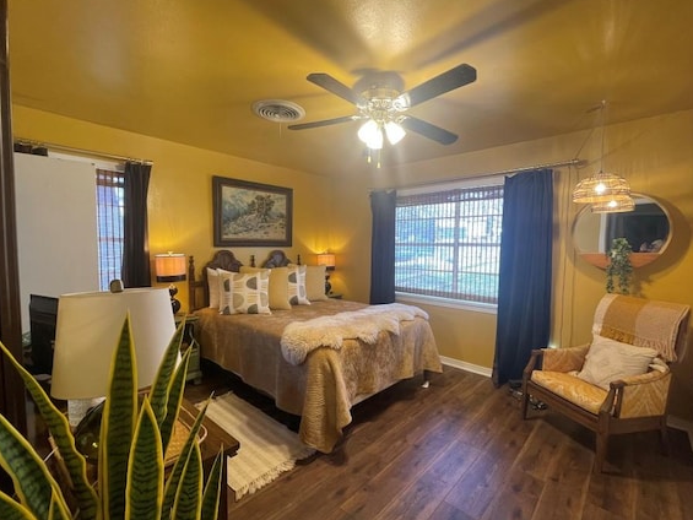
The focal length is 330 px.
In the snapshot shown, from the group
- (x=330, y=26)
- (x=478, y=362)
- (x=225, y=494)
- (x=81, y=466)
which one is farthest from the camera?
(x=478, y=362)

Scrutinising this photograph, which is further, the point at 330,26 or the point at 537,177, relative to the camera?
the point at 537,177

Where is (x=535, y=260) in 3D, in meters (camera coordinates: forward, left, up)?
(3.13, -1.81, -0.01)

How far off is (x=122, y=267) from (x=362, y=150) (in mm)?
2654

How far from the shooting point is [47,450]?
1044 millimetres

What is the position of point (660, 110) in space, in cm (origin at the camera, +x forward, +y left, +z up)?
(251, -238, 113)

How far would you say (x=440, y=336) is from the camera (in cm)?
393

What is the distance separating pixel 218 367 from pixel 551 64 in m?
3.75

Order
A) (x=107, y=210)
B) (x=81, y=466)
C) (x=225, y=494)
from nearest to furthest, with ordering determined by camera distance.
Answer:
(x=81, y=466), (x=225, y=494), (x=107, y=210)

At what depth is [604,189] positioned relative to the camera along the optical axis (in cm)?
245

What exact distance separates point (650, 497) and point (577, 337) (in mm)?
1405

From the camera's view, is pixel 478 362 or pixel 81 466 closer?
pixel 81 466

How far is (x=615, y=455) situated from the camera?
2186 millimetres

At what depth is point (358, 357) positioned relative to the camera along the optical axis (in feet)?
8.13

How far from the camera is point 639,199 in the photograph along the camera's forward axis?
2668mm

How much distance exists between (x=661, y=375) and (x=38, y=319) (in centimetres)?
344

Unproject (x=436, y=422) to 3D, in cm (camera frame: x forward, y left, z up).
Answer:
(258, -71, -130)

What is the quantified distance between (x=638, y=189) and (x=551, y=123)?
2.94 ft

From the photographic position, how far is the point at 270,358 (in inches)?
100

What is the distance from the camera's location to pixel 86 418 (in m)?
0.93

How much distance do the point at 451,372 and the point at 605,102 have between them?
2.77 m

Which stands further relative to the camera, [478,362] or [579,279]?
[478,362]

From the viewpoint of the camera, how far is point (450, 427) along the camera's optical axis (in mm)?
2518
